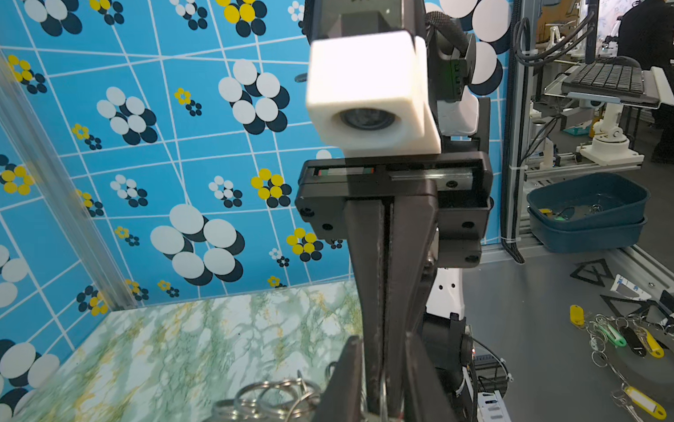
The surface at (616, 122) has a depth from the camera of 92.9 cm.
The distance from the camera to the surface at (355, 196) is 14.3 cm.
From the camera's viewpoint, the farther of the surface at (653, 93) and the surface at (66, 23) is the surface at (66, 23).
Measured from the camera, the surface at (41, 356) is 73.8 cm away.
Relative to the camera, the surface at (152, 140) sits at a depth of 70.1 cm.
